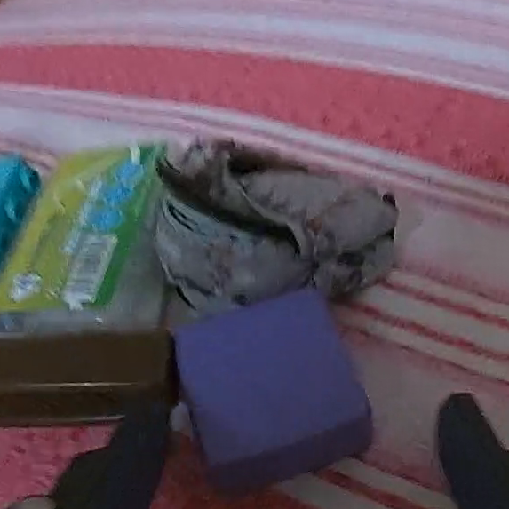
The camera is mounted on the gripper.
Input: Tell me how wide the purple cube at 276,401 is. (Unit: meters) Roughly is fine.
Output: ~0.04 m.
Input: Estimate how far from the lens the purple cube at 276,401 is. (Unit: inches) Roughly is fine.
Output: ~5 in.
